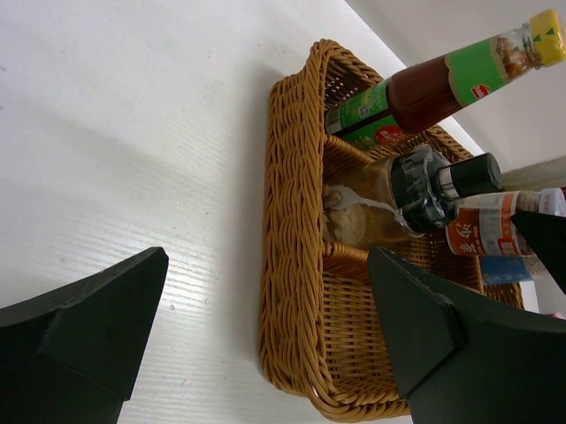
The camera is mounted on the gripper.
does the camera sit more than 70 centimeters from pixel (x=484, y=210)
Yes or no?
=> No.
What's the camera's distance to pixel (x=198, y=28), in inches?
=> 11.2 inches.
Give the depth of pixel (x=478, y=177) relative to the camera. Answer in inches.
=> 8.4 inches.
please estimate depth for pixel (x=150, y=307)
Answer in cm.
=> 13.5 centimeters.
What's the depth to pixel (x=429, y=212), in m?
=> 0.224 meters.
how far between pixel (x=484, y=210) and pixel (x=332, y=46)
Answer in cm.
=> 20.9 centimeters.
